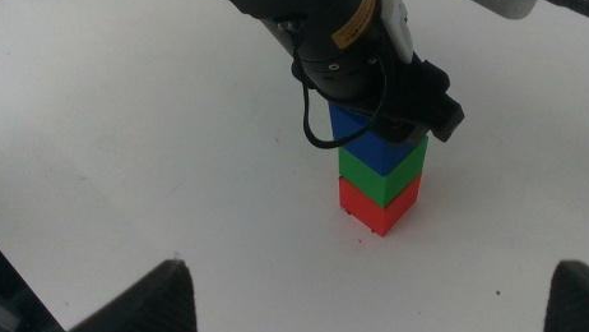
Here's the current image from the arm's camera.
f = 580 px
Estimate the camera's range to the point at <495, 307>. Reply in plain English.

The depth at the point at <495, 307> is 46.4 cm.

What's the depth of the point at <532, 30> in this frame? Reply in plain English.

The distance between the lens and the point at <532, 30> is 61.1 cm.

Looking at this photo, would you say the point at <383, 68> is nearer to the camera than the point at <121, 13>? (yes/no)

Yes.

